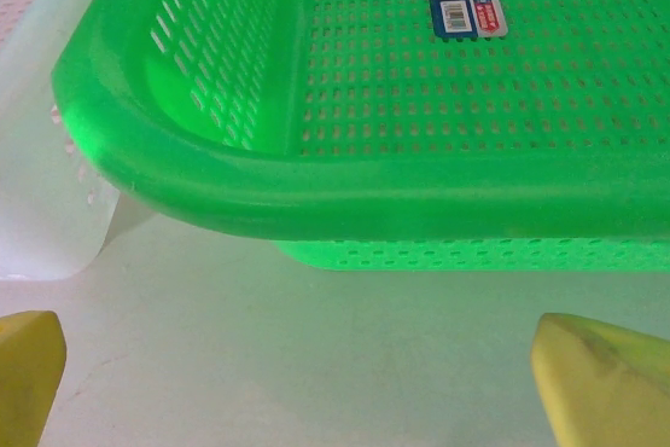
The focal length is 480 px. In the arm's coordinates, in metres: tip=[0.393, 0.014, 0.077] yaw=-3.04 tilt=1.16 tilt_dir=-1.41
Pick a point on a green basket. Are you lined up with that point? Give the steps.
Green basket: pixel (257, 76)
Spot straight below the gripper: (321, 412)
Gap right in the image ≈ -0.023 m
Gap up in the image ≈ 0.131 m
Image right, in the arm's axes = (cos(yaw), sin(yaw)) = (cos(-3.04), sin(-3.04)) = (-0.995, -0.101)
Image up, in the arm's axes = (-sin(yaw), cos(yaw)) = (0.101, -0.995)
Move = gap right * image right + gap up * image up = -0.023 * (-0.995, -0.101) + 0.131 * (0.101, -0.995) = (0.036, -0.128) m
Goal = tip + move = (0.393, 0.014) + (0.036, -0.128) = (0.429, -0.114) m
Distance to move = sqrt(0.036^2 + (-0.128)^2) = 0.133 m
Lined up (within 0.02 m)? 0.133 >= 0.02, so no
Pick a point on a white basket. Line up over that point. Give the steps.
White basket: pixel (7, 204)
Spot straight below the gripper: (321, 412)
Gap right in the image ≈ -0.075 m
Gap up in the image ≈ 0.036 m
Image right, in the arm's axes = (cos(yaw), sin(yaw)) = (cos(-3.04), sin(-3.04)) = (-0.995, -0.101)
Image up, in the arm's axes = (-sin(yaw), cos(yaw)) = (0.101, -0.995)
Move = gap right * image right + gap up * image up = -0.075 * (-0.995, -0.101) + 0.036 * (0.101, -0.995) = (0.078, -0.028) m
Goal = tip + move = (0.393, 0.014) + (0.078, -0.028) = (0.471, -0.014) m
Distance to move = sqrt(0.078^2 + (-0.028)^2) = 0.083 m
Lined up already (within 0.02 m)? 0.083 >= 0.02, so no
